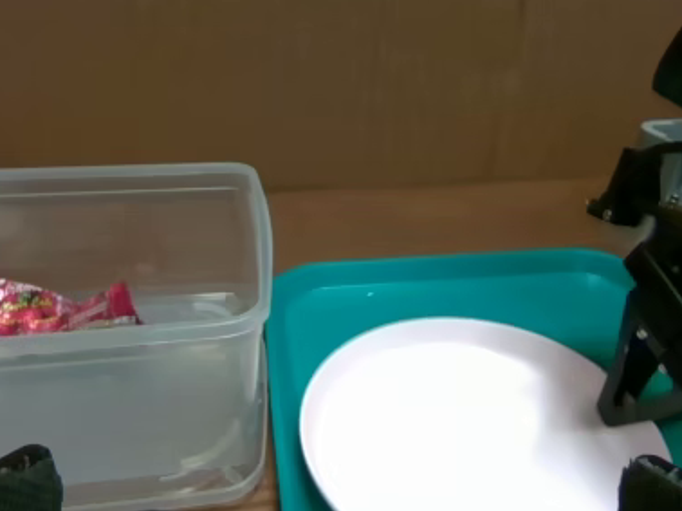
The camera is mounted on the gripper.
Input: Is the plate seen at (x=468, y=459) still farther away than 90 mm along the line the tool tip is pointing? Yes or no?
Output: yes
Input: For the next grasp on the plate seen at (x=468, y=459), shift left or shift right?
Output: right
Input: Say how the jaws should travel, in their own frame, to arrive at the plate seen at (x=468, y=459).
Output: right 66 mm, then down 151 mm, then forward 161 mm
